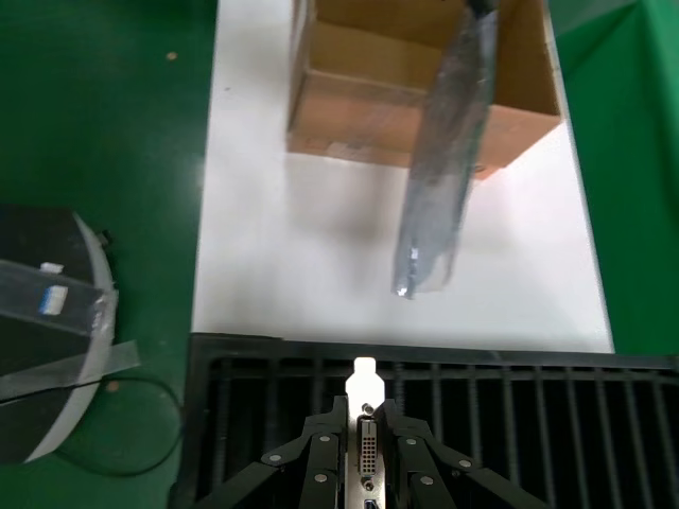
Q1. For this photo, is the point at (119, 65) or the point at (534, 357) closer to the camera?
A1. the point at (534, 357)

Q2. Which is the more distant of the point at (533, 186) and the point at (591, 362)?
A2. the point at (533, 186)

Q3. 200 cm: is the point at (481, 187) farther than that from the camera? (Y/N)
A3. N

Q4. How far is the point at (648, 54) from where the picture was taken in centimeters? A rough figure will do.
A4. approximately 89 cm

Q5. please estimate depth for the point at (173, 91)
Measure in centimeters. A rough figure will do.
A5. approximately 125 cm

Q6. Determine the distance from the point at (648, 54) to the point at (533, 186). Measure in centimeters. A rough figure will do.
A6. approximately 54 cm

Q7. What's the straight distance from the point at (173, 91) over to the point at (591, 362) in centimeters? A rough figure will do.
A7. approximately 129 cm

